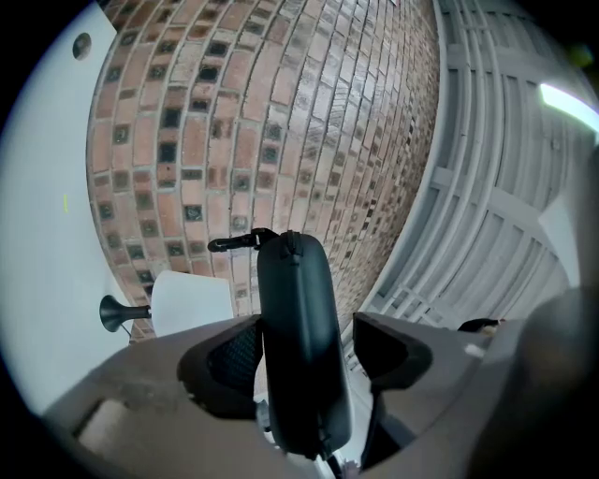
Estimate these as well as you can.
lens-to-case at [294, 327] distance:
8.6 cm
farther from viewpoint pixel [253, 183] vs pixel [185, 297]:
Pixel [253, 183]
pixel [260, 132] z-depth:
29.2 cm
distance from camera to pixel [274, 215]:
43.0 cm
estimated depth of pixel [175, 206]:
26.9 cm
